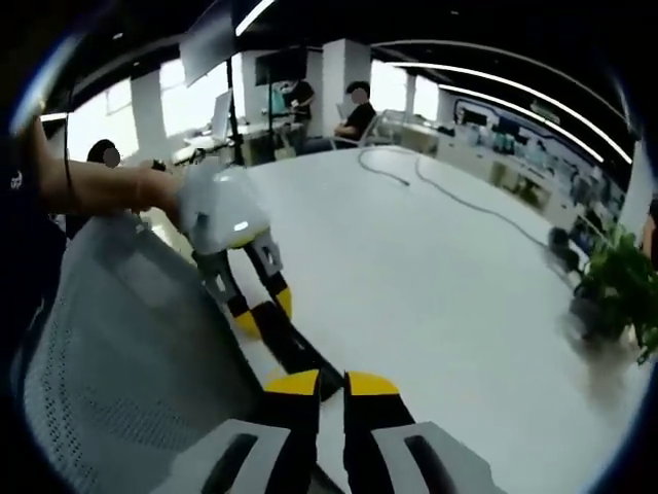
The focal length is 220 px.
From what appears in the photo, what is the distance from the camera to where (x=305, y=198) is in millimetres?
539

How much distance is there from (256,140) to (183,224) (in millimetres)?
2197

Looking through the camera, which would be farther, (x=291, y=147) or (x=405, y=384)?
(x=291, y=147)

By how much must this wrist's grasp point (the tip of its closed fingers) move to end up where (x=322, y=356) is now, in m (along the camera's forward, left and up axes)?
(0.103, 0.020, -0.049)

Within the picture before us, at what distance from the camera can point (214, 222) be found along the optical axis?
13.9 cm

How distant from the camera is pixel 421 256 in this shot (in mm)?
375

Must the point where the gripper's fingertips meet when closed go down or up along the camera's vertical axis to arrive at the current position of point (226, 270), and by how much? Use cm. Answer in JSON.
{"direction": "up", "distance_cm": 4.9}

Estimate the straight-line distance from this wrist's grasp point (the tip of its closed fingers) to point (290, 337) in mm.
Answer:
134

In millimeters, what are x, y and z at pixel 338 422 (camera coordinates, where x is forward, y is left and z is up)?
(180, -9, -162)

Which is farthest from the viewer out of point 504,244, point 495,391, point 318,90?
point 318,90

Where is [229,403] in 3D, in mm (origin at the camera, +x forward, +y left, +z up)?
(191, 114, -159)

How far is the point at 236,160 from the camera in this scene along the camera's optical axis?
0.915 m

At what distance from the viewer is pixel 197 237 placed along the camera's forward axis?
14.9 centimetres

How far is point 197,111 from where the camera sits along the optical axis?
221.9 cm

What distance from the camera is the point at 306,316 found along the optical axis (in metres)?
0.282

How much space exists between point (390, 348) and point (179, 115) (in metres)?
3.745

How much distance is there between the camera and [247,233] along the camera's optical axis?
153mm

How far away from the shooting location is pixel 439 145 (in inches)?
84.05

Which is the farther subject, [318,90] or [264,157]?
[318,90]

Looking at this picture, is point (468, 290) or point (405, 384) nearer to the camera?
point (405, 384)

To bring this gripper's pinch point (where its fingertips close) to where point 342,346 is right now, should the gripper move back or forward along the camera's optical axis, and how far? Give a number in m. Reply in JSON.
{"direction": "forward", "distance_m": 0.122}

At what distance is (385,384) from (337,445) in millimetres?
148

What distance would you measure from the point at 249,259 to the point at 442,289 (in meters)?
0.329

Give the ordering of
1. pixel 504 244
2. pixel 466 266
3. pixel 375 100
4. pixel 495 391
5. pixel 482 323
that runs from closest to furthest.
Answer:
pixel 495 391
pixel 482 323
pixel 466 266
pixel 504 244
pixel 375 100

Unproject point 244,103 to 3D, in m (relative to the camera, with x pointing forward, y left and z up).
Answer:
(2.817, 1.495, 2.810)

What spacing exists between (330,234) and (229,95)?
833 millimetres
